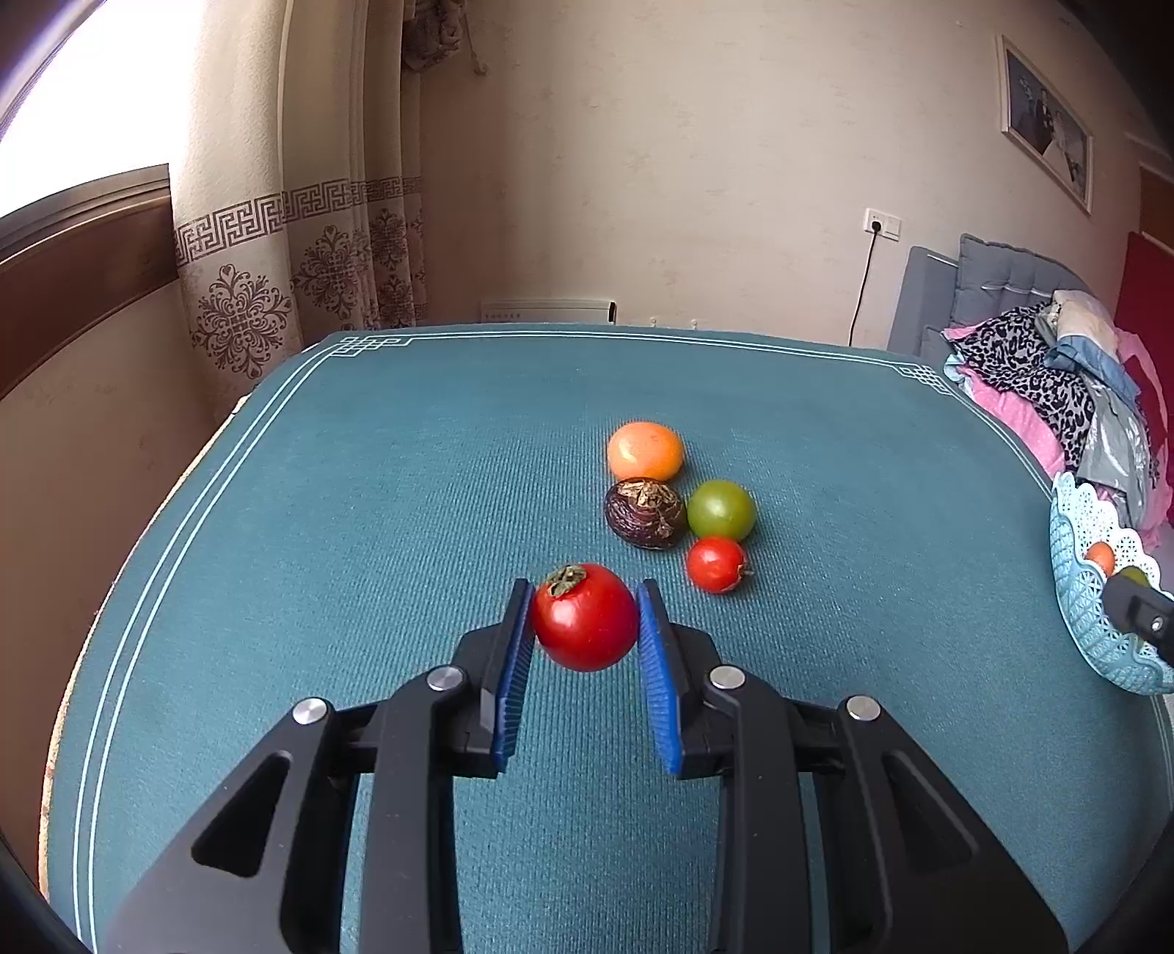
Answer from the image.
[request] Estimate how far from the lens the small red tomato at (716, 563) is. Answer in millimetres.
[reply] 193
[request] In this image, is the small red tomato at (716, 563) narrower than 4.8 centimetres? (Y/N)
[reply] Y.
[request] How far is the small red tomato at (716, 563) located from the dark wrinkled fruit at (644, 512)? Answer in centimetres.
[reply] 4.3
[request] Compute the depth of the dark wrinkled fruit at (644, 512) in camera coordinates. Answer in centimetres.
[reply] 21.5
